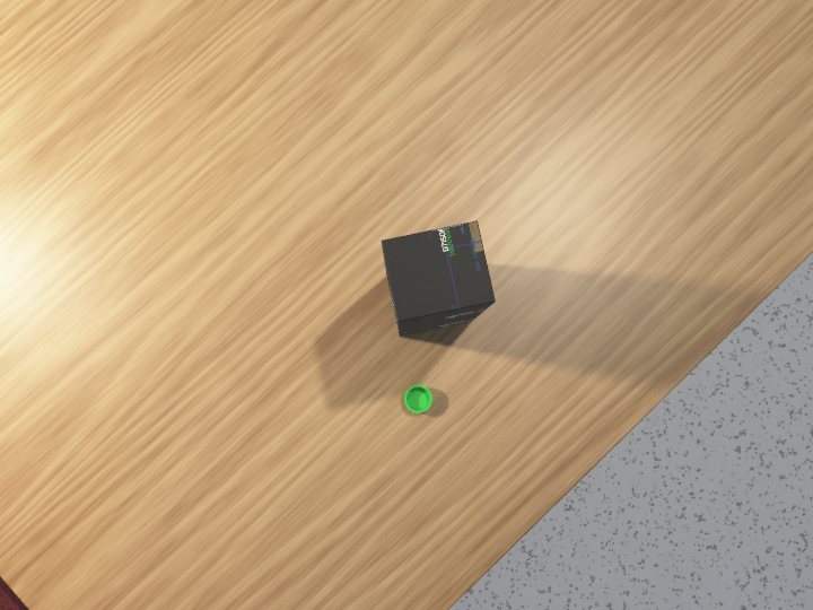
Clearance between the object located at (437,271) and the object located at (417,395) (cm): 6
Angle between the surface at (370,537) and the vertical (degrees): 90
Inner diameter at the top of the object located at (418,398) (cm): 3
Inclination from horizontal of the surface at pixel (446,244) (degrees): 0
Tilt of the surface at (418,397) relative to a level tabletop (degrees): 0
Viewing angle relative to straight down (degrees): 6
